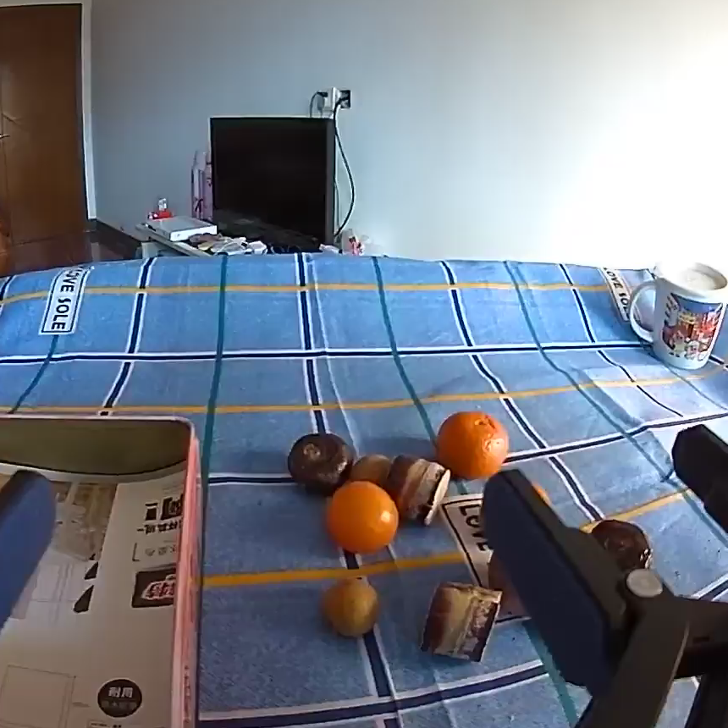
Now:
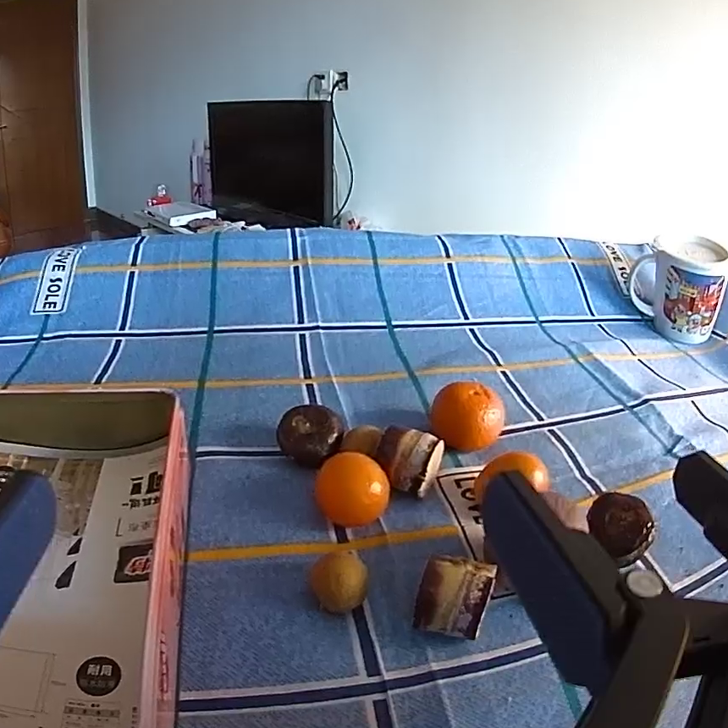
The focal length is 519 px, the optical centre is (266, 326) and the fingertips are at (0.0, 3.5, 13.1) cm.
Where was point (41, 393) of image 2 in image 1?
[56, 418]
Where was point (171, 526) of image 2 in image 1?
[190, 554]
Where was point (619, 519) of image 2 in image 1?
[617, 545]
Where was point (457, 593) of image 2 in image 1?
[464, 618]
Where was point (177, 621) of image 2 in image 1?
[195, 645]
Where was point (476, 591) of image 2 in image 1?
[481, 616]
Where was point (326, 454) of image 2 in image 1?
[336, 482]
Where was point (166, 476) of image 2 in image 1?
[184, 504]
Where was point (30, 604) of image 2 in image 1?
[49, 626]
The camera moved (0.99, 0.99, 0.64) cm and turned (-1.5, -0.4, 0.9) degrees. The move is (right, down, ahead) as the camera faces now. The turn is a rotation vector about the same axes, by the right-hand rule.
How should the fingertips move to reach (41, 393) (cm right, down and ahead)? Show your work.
In image 1: (56, 418)
Lens distortion: too large to triangulate
Depth by eye ~ 27.9 cm
Right of the camera ~ -13.0 cm
Down from the camera ~ 3.8 cm
Offset = (right, down, depth) - fingertips = (-13.0, 3.8, 27.9) - (0.0, 3.5, 13.1) = (-13.0, 0.3, 14.8) cm
Would the fingertips close on that exact spot? no
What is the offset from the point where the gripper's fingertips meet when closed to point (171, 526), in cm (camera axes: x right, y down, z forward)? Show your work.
In image 1: (190, 554)
Lens distortion: noticeable, but triangulation still works here
With the camera's turn undone = (190, 554) rotated by (1.5, 0.4, -0.9) degrees = (198, 539)
Parallax in x = 198 - 171 = 27 px
Pixels from centre = 198 - 266 = -68 px
Depth = (focal length * move right - pixels from centre * move ahead) / parallax = (519 * 0.99 - (-68) * 0.64) / 27 = (513.81 - (-43.52)) / 27 = 557.33 / 27 = 20.6 cm
Right of the camera ~ -4.1 cm
Down from the camera ~ 8.5 cm
Offset = (right, down, depth) - fingertips = (-4.1, 8.5, 20.6) - (0.0, 3.5, 13.1) = (-4.1, 5.0, 7.5) cm
Would the fingertips close on that exact spot? no
